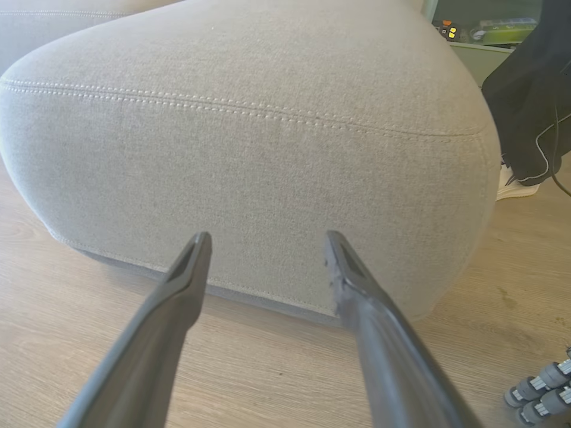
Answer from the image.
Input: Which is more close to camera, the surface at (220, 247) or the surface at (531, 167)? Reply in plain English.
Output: Of the surface at (531, 167) and the surface at (220, 247), the one nearer the lens is the surface at (220, 247).
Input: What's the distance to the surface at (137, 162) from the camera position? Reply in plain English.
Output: The depth of the surface at (137, 162) is 0.272 meters.
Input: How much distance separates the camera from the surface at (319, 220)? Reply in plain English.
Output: Measured from the camera, the surface at (319, 220) is 0.257 meters away.
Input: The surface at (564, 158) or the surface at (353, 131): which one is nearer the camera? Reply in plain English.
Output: Between the surface at (564, 158) and the surface at (353, 131), the one closer to the camera is the surface at (353, 131).
